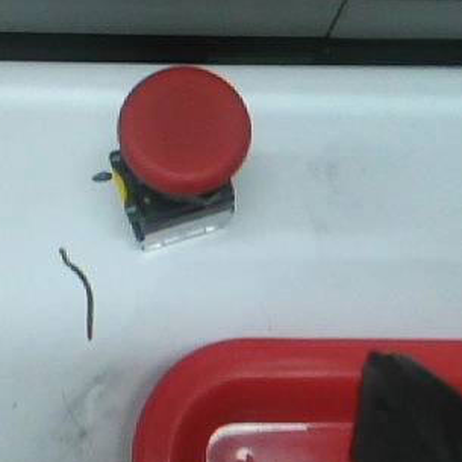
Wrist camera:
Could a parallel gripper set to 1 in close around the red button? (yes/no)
no
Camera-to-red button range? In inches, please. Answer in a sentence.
Along the camera's viewing axis, the red button is 8.3 in out.
